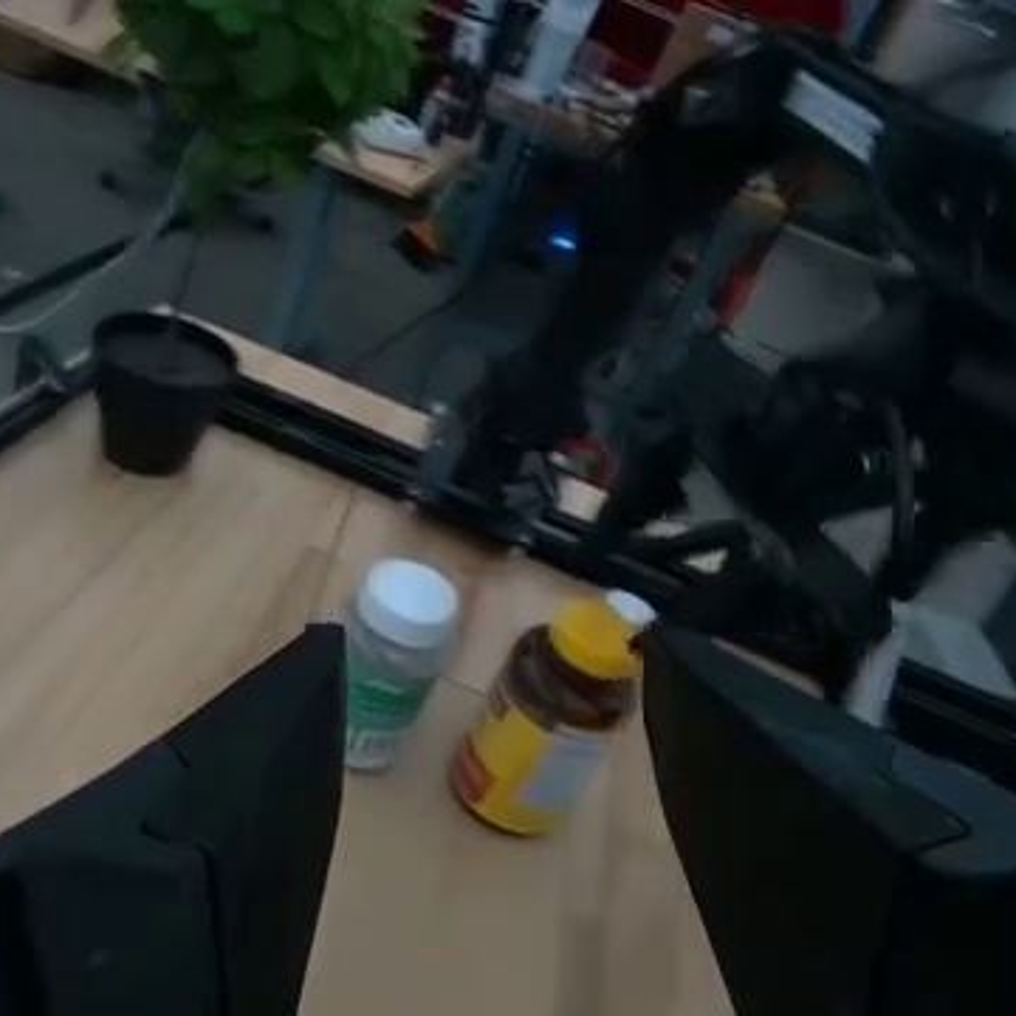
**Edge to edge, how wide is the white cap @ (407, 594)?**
about 49 millimetres

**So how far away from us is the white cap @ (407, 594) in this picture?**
about 474 millimetres

